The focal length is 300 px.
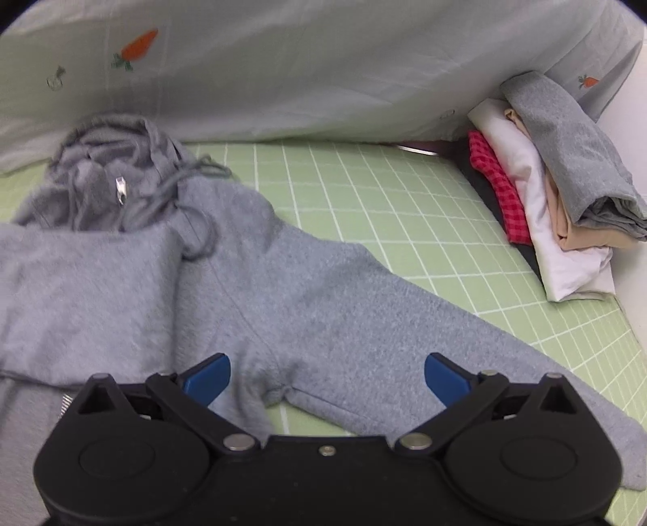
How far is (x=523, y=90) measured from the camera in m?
0.308

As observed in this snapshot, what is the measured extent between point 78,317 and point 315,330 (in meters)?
0.183

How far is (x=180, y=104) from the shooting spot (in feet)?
0.982

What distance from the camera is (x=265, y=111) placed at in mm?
336

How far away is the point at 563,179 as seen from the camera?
0.849 ft

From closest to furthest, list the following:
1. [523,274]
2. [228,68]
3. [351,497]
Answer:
[351,497], [228,68], [523,274]

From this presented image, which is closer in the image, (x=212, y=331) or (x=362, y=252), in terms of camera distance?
(x=212, y=331)

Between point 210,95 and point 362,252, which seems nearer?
point 362,252

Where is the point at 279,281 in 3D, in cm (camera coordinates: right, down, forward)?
(-3.9, 0.1, 22.8)

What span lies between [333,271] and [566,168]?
29.7 cm

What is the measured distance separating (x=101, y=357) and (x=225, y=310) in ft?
0.311

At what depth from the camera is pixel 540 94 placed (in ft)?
0.955

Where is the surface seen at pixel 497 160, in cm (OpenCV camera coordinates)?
(25.5, -18.5, 38.6)

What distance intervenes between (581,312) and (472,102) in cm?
35.2

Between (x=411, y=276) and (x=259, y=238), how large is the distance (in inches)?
5.58

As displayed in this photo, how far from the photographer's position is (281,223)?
27.3cm

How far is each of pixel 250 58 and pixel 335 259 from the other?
25.7 cm

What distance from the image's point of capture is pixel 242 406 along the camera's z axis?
0.150 metres

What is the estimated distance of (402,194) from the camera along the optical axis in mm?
363

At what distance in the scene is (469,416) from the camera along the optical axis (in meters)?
0.063

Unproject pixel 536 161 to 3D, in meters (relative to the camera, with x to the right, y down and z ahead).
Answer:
(0.274, -0.158, 0.310)

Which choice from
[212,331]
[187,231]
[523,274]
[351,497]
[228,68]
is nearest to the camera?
[351,497]

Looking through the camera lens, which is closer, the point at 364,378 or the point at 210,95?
the point at 364,378
